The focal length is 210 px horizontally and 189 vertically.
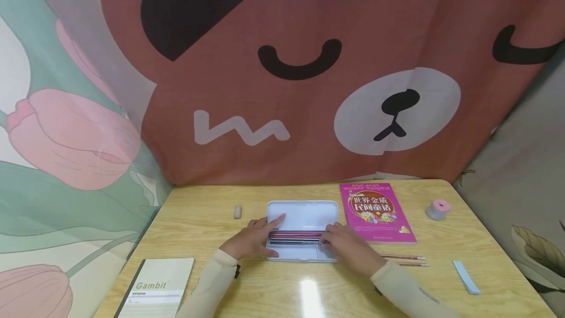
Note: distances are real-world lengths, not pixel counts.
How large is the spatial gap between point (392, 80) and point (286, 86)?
25.0cm

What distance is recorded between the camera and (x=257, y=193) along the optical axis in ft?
2.449

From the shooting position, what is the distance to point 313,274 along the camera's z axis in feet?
1.695

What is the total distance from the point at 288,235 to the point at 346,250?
0.186 meters

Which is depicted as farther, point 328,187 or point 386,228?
point 328,187

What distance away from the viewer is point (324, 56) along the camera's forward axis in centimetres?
46.4

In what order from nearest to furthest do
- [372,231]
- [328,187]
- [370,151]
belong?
[372,231]
[370,151]
[328,187]

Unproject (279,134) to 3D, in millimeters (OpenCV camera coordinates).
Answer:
(-3, -80, 619)

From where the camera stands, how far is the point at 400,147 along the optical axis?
0.640m

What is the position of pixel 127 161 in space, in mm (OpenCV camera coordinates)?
(-424, 7, 577)

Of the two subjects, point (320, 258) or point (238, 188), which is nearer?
point (320, 258)

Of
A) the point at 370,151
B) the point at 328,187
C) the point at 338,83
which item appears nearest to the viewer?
the point at 338,83

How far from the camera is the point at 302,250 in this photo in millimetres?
554

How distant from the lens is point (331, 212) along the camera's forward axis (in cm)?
59.8

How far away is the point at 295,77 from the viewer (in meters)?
0.498

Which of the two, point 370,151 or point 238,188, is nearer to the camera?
point 370,151

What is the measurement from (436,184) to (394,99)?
41.0 cm

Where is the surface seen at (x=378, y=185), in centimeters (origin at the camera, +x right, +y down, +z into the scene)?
(33.6, 10.0, 71.2)

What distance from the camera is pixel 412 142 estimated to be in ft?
2.059

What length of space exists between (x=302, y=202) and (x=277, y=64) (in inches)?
16.04

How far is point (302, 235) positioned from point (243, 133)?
0.374 metres

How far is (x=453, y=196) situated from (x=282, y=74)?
68.2cm

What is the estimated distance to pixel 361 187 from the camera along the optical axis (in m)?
0.714
